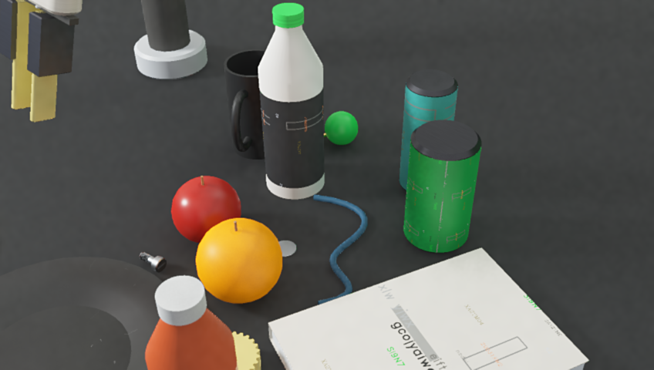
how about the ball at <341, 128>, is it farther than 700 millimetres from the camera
Yes.
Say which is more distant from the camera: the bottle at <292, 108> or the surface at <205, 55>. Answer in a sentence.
The surface at <205, 55> sits farther back.
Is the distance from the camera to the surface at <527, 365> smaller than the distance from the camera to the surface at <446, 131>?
Yes.
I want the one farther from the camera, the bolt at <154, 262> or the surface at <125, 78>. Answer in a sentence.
My answer is the surface at <125, 78>.
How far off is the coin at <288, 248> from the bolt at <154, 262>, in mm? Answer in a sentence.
It comes to 132 millimetres.
